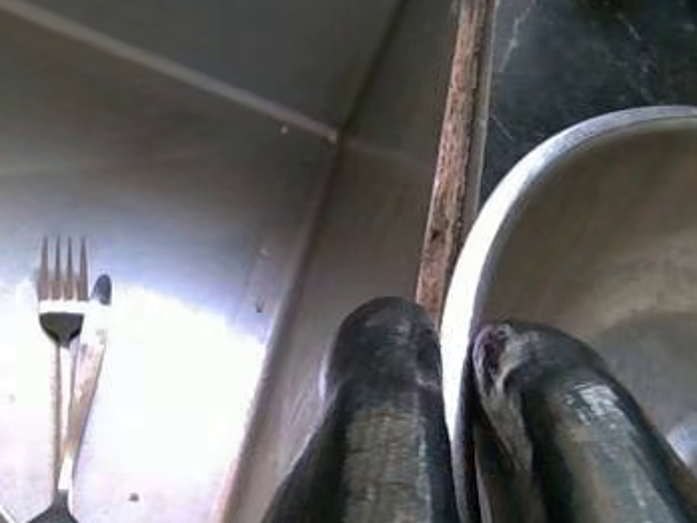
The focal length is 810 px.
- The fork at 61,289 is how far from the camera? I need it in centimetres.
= 39.7
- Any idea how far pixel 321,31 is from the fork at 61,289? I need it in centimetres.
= 22.2
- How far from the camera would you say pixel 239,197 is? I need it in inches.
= 18.9
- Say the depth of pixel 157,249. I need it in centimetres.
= 43.6
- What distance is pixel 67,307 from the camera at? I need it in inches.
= 15.4
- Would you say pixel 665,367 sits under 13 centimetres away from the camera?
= nope
